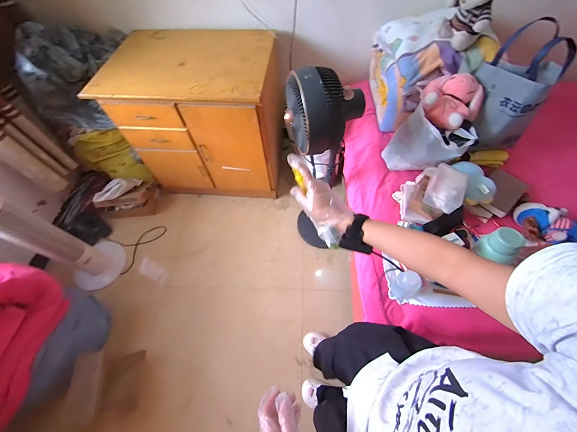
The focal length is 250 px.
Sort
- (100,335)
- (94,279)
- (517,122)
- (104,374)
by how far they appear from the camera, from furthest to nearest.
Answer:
(94,279)
(100,335)
(104,374)
(517,122)

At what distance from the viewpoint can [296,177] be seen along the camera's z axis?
538mm

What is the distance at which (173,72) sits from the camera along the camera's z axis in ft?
3.92

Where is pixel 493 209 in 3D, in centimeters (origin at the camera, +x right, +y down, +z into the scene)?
(83.8, -2.5, 102.2)

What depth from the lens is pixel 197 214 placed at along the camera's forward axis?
175.8 cm

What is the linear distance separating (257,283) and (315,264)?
1.187 ft

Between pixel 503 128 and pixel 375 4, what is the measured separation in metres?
0.97

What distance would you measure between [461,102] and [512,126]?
0.24 m

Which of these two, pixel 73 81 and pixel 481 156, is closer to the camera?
pixel 481 156

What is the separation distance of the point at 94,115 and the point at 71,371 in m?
1.33

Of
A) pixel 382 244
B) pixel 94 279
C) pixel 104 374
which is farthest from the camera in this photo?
pixel 94 279

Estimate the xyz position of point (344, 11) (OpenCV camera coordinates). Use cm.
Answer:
(32.1, -118.3, 144.2)

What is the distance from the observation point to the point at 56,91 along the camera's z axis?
130.3 centimetres

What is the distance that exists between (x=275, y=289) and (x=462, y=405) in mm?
1273

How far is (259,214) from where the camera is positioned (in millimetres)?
1705

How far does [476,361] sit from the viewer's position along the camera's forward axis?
0.25m

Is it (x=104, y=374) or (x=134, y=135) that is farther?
(x=134, y=135)

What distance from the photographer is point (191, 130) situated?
49.81 inches

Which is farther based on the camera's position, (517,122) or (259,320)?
(259,320)

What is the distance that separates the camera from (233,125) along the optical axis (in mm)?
1220

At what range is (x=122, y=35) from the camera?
4.763ft

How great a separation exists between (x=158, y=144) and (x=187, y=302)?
36.33 inches

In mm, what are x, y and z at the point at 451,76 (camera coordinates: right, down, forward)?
(680, -584, 1044)
